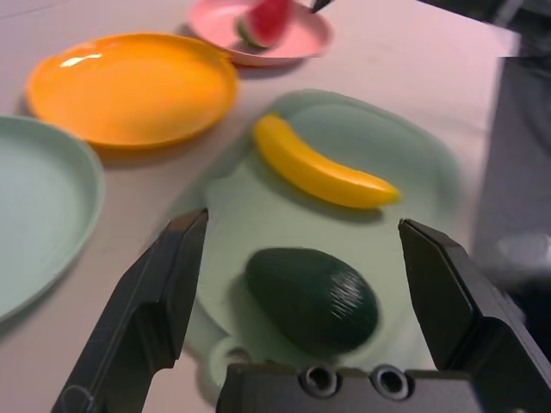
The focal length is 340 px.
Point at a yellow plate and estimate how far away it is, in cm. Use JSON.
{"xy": [130, 86], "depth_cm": 36.8}
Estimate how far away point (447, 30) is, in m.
0.58
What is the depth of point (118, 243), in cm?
25.9
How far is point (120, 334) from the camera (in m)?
0.07
